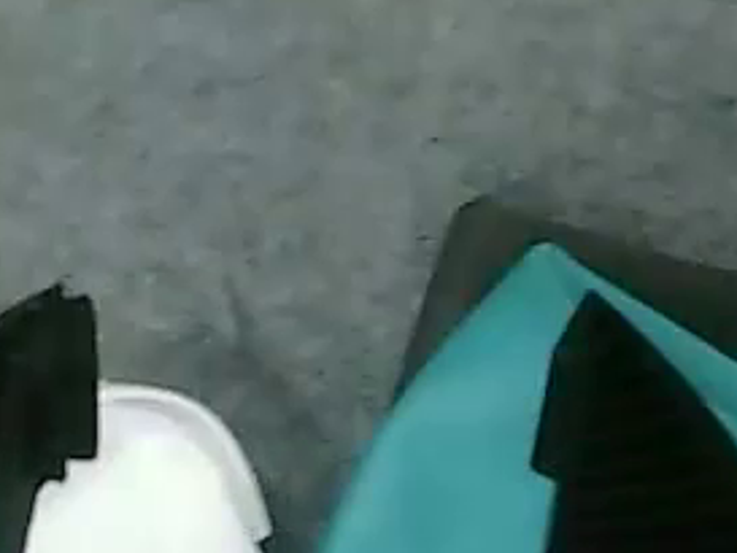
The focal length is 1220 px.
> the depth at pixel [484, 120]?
Relative to the camera, pixel [484, 120] sits at a depth of 28.4 centimeters.
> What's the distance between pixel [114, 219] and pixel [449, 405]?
As the crow flies, pixel [114, 219] to pixel [449, 405] is 8.1 centimeters.
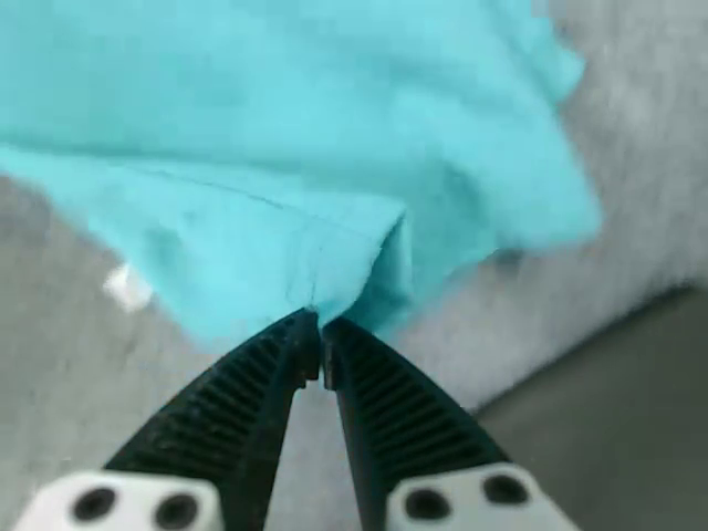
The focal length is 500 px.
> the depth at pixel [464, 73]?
Relative to the camera, pixel [464, 73] sits at a depth of 14.4 centimeters.
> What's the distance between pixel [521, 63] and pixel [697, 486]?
As the crow flies, pixel [521, 63] to pixel [697, 486] is 19.2 centimeters.
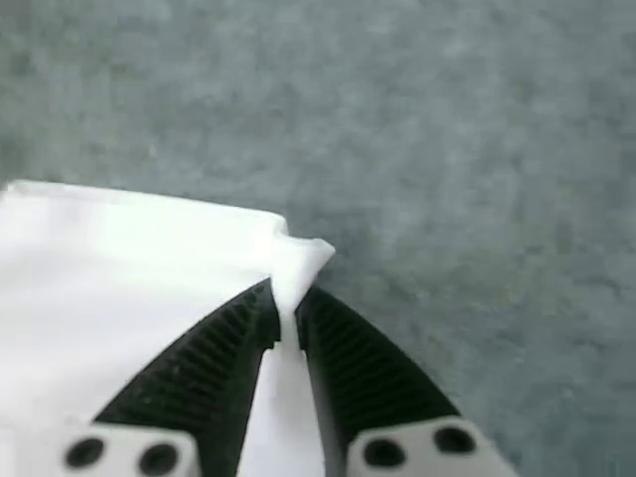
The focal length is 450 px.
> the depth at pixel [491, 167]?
Relative to the camera, pixel [491, 167] sits at a depth of 13.3 centimeters.
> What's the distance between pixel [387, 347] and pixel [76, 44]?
As the crow flies, pixel [387, 347] to pixel [76, 44] is 11.2 centimeters.
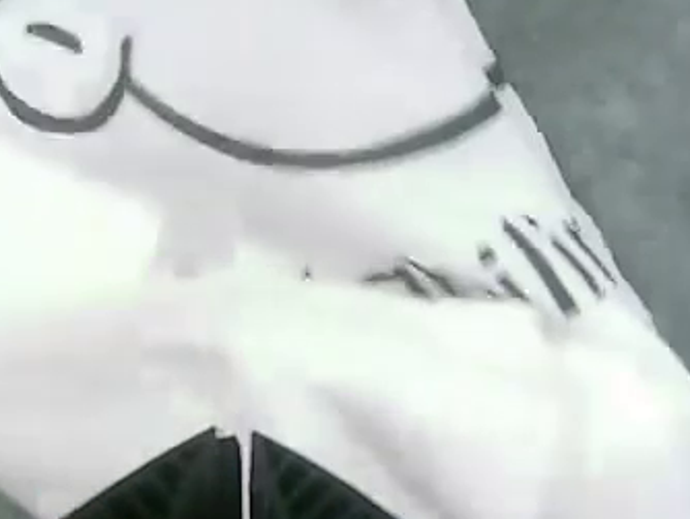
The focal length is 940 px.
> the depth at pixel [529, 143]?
Relative to the camera, pixel [529, 143] sits at a depth of 15.2 centimeters.
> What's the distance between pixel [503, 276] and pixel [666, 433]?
As the crow flies, pixel [503, 276] to pixel [666, 433] is 3.6 centimeters.
